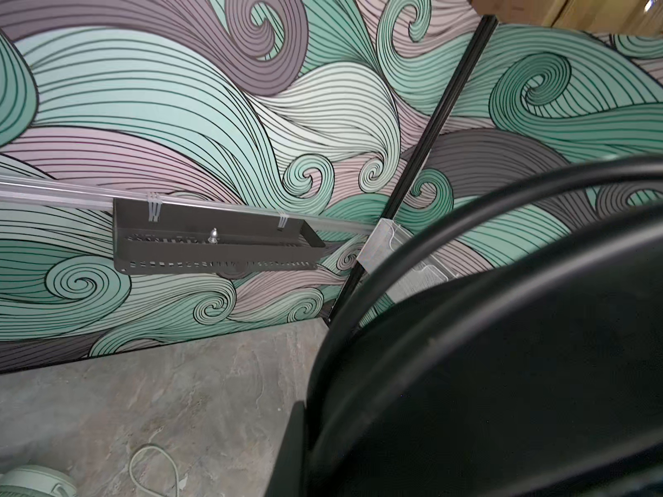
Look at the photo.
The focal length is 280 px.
depth of the surface at (x=550, y=143):
25 in.
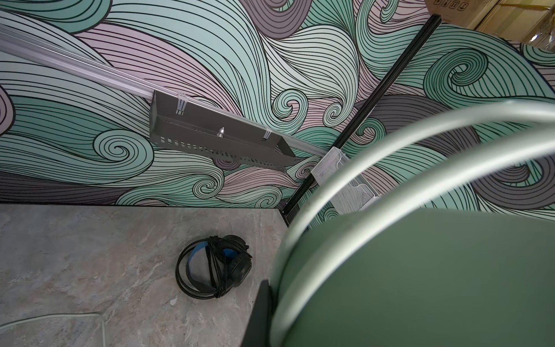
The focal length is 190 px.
depth of the black headphones at pixel (x=214, y=267):
23 in.
